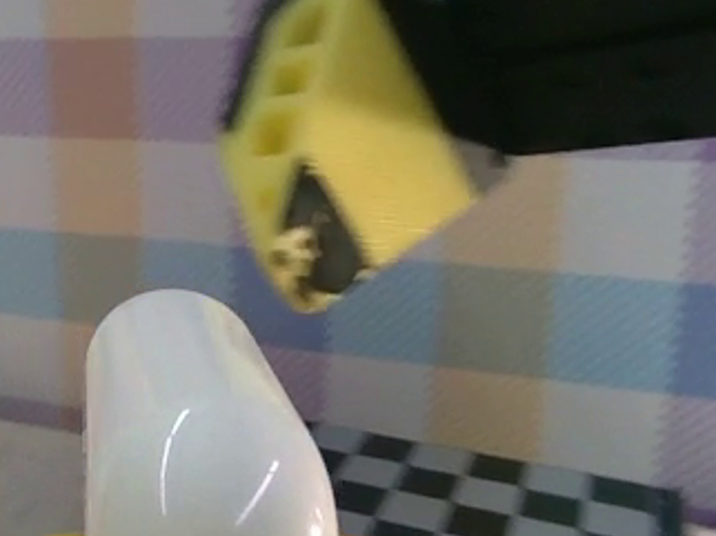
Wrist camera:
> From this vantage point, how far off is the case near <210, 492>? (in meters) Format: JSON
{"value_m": 0.065}
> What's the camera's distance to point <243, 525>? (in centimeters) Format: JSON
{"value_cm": 6.4}
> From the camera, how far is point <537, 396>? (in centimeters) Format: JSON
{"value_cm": 72.3}
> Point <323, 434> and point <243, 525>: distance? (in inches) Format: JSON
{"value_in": 24.3}
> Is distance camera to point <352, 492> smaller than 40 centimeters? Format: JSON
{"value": false}
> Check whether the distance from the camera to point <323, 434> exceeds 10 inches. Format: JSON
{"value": true}
